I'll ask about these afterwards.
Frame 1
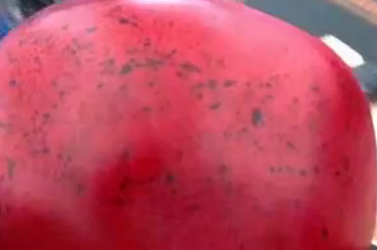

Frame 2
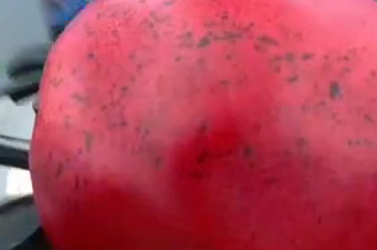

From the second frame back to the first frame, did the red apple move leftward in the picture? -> Yes.
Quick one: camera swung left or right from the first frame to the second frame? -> Left.
